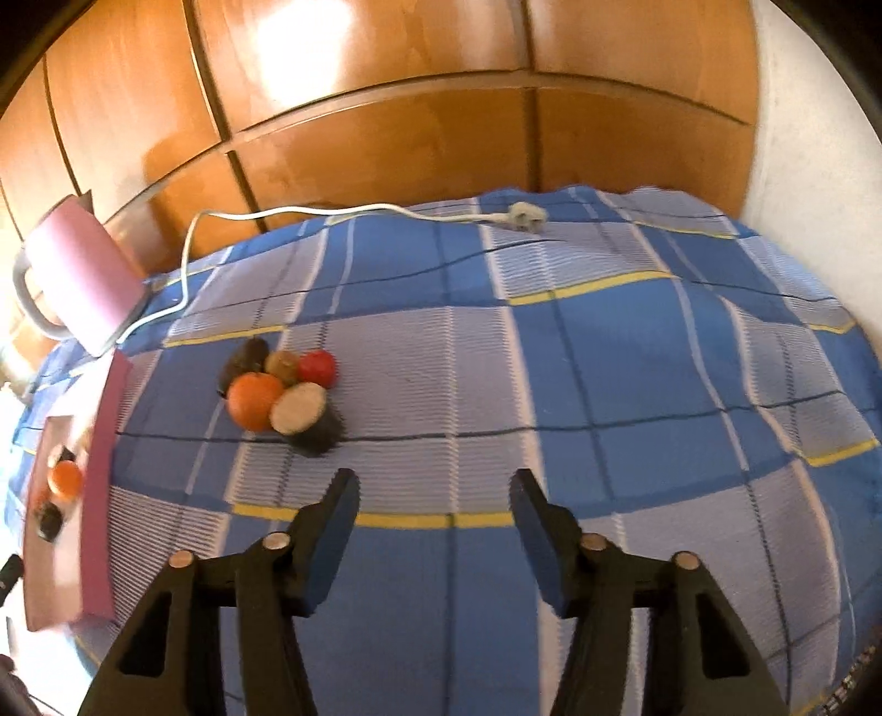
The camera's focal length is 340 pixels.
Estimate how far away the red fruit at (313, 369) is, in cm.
21.6
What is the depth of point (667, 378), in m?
0.177
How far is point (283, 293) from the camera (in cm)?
29.3
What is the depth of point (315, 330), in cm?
24.9
